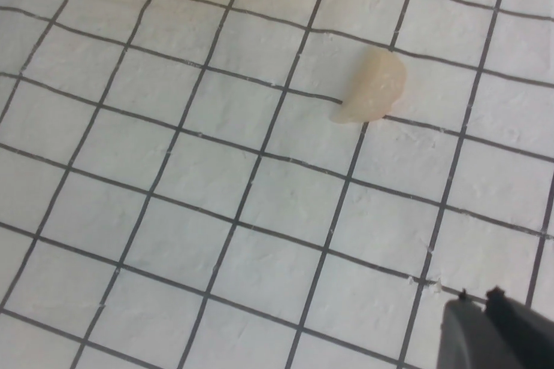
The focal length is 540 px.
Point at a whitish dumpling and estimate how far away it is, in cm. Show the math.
Position in the image: (372, 93)
Opposite edges: (358, 122), (393, 53)
Span in pixels = sqrt((393 - 358)**2 + (122 - 53)**2) = 77 px
Physical span ~ 4.4 cm
Distance = focal length * physical span / span in pixels = 540 * 4.4 / 77 = 30.9 cm
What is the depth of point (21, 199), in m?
0.297
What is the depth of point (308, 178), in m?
0.281
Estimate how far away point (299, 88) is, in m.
0.296
